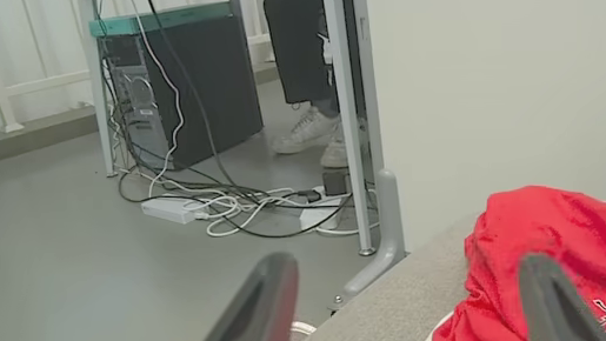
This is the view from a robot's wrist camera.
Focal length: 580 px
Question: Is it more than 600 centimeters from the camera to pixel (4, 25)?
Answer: no

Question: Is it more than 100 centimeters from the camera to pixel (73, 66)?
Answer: yes

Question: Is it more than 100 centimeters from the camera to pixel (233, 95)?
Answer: yes

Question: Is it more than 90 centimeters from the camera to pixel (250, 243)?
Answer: yes

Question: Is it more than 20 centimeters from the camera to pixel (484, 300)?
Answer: yes

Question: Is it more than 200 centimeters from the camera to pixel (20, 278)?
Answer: no

